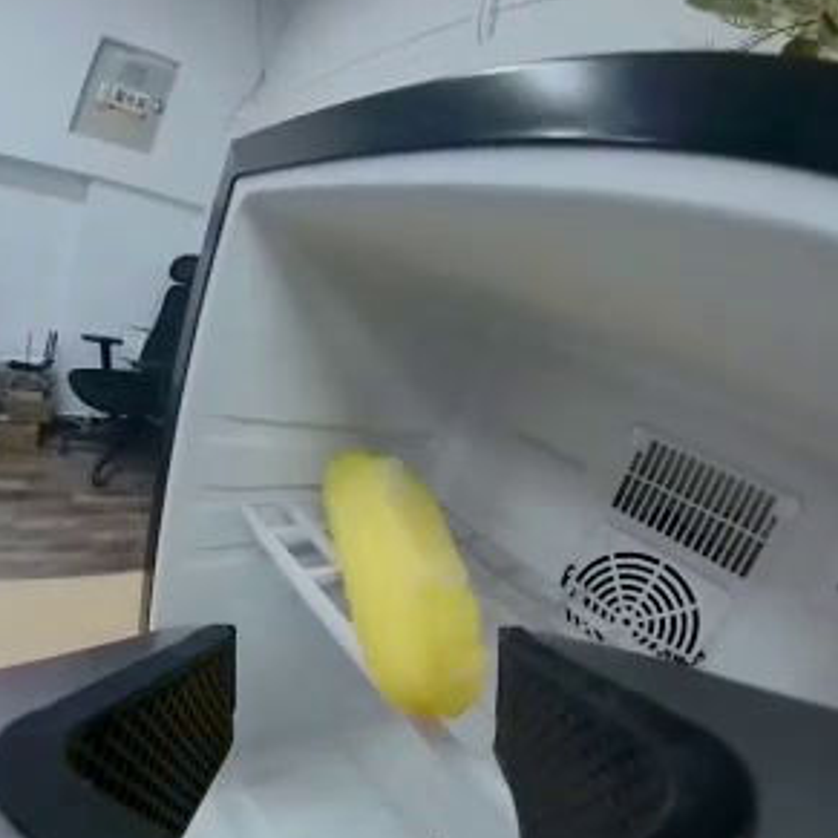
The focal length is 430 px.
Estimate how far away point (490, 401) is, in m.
0.31
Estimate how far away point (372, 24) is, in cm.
145.3
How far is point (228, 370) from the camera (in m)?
0.20
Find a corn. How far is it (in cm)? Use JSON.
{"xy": [398, 574], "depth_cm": 13.5}
